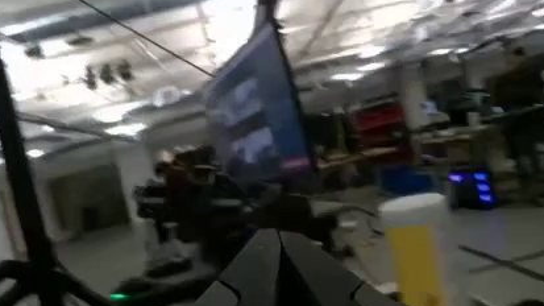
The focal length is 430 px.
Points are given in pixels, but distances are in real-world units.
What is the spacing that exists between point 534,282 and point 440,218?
2.56 meters

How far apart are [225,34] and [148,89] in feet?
3.45

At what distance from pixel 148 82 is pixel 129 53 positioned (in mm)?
363

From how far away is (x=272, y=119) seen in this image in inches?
47.79

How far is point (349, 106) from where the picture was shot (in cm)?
532.0

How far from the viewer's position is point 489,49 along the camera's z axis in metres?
5.31

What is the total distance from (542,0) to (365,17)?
6.516 ft

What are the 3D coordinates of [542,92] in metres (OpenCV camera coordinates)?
(2.593, -0.573, 4.362)

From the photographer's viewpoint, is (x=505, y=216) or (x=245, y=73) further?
(x=505, y=216)

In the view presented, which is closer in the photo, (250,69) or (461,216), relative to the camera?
(250,69)

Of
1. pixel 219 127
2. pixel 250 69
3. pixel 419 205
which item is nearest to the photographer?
pixel 419 205

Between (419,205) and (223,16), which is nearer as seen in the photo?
(419,205)

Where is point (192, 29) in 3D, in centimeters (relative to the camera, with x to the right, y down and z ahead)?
(-79.1, -121.9, 426.0)

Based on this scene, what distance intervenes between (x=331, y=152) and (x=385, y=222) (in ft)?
14.94

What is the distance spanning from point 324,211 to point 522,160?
13.211 feet

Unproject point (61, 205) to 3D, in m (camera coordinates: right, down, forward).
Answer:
(-2.233, 0.549, 4.349)

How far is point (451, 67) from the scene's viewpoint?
5414 mm

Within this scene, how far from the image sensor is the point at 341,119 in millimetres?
5297

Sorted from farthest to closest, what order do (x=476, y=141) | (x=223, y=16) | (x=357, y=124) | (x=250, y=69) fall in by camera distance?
(x=357, y=124) → (x=476, y=141) → (x=223, y=16) → (x=250, y=69)

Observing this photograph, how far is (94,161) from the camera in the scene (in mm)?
4523

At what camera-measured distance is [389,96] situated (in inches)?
212.15

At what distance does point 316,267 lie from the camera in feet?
0.27

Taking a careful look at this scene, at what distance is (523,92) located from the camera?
14.573 ft
